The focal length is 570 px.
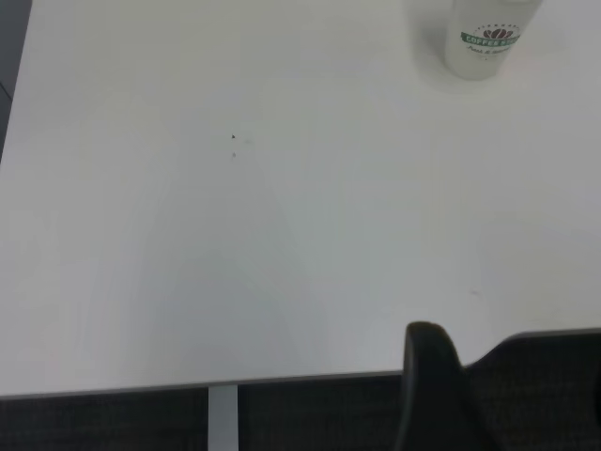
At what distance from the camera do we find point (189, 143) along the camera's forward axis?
542mm

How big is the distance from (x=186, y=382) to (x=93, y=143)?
0.804 ft

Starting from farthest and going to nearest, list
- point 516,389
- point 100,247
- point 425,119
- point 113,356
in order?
1. point 516,389
2. point 425,119
3. point 100,247
4. point 113,356

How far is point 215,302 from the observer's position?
0.476m

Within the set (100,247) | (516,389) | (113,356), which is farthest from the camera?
(516,389)

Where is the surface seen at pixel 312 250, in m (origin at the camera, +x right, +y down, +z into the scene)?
(0.005, 0.016, 0.495)

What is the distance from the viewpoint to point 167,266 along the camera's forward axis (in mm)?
489

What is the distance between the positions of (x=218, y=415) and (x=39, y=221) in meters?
0.732

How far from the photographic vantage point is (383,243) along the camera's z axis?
49.8cm

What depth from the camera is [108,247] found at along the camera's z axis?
0.496 meters

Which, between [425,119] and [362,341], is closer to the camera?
[362,341]

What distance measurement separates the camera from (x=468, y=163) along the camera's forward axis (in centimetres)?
53.2

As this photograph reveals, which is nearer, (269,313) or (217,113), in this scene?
(269,313)

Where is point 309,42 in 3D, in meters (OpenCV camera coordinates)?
(0.003, -0.195, 0.594)

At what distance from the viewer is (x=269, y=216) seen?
509 mm

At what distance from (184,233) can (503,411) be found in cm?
89.6

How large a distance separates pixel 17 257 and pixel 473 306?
38.4 cm

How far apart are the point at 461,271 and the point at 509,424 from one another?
0.792 m

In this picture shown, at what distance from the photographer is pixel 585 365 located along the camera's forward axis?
1194 millimetres

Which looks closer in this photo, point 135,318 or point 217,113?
point 135,318

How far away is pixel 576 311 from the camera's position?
47.1cm

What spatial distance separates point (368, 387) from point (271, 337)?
765mm

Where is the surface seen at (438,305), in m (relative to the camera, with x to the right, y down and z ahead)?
(0.108, 0.061, 0.474)
